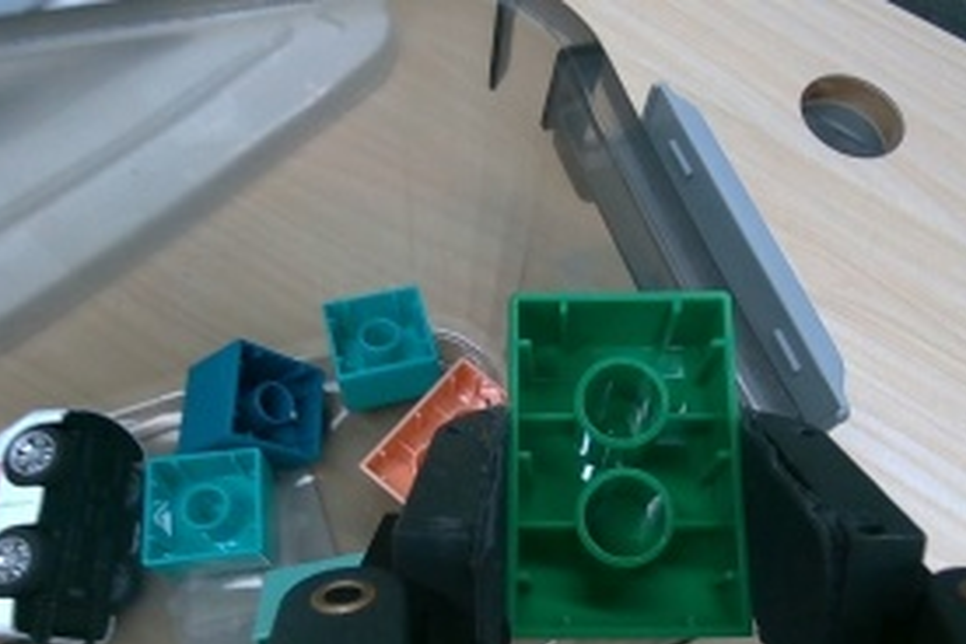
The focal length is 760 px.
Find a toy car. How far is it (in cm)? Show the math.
Location: (29, 523)
Endpoints: (4, 642), (76, 411)
Apparent span = √((76 - 4)² + (642 - 411)²) = 242 px
Real span ≈ 6.0 cm
Distance from the camera = focal length · real span / apparent span = 760 · 6.0 / 242 = 18.8 cm
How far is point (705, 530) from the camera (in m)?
0.09
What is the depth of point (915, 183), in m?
0.34
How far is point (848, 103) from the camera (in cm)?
36.3
